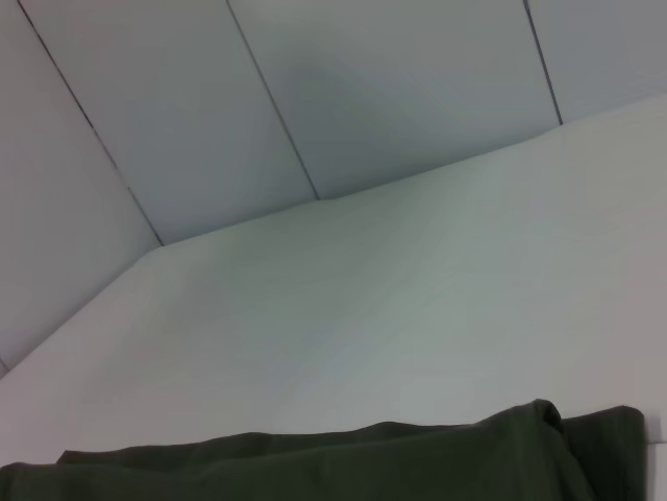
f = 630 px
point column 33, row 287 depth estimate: 100.6cm
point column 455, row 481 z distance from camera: 38.3cm
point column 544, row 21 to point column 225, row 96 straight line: 49.5cm
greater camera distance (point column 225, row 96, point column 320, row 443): Point column 225, row 96
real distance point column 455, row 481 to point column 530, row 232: 32.2cm
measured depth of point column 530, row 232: 63.5cm
